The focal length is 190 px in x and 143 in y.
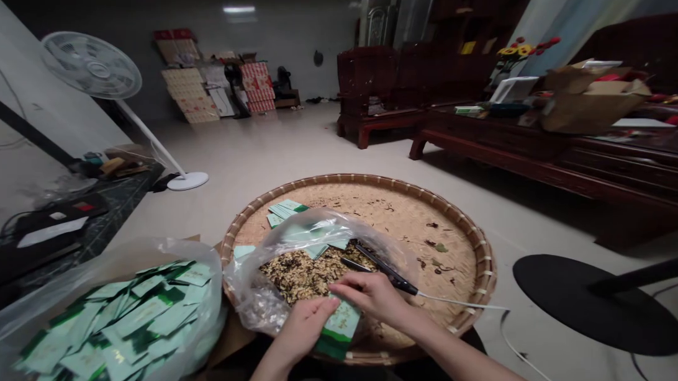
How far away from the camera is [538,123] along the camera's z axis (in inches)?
46.81

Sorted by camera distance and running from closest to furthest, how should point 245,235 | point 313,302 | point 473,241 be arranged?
1. point 313,302
2. point 473,241
3. point 245,235

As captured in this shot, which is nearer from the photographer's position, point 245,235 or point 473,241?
point 473,241

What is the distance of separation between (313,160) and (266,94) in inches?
147.85

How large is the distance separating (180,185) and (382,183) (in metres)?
1.833

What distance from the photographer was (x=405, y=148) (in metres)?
2.196

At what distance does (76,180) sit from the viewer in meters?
1.382

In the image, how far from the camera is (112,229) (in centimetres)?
112.4

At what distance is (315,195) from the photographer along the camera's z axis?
776mm

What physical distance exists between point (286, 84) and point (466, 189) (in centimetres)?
512.6

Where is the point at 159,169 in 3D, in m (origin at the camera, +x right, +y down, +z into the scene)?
(-1.954, -0.307, 1.844)

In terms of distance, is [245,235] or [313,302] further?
[245,235]

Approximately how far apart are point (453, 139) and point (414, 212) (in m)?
1.128

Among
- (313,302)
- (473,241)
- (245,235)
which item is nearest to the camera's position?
(313,302)

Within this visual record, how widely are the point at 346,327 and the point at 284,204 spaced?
1.753 feet

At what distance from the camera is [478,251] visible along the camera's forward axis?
1.658 feet

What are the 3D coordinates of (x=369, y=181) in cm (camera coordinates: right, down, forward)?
(11.3, -4.7, 79.2)

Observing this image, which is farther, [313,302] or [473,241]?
[473,241]

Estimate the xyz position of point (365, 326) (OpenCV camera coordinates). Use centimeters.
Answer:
(4.6, 33.0, 35.9)

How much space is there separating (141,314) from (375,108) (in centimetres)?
232.7

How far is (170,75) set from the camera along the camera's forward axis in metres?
3.178

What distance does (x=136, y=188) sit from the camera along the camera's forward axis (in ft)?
4.816

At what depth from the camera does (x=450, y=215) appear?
619 millimetres
